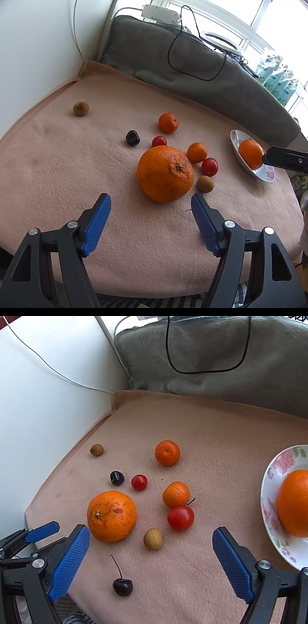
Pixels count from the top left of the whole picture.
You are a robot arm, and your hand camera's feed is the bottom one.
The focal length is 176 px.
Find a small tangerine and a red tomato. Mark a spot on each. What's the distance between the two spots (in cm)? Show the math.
Small tangerine: at (175, 493), depth ≈ 21.9 cm
Red tomato: at (181, 518), depth ≈ 20.3 cm
Offset across the image ≈ 2.8 cm
Depth offset = 21.9 − 20.3 = 1.6 cm
Distance = √(offset across the image² + depth offset²) = √(2.8² + 1.6²) = 3.2 cm
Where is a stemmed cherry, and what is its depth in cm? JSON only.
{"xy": [122, 586], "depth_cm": 18.1}
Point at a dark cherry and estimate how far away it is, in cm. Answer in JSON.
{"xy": [117, 477], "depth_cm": 29.5}
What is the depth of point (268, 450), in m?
0.232
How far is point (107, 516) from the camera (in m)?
0.215
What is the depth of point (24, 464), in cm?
34.4
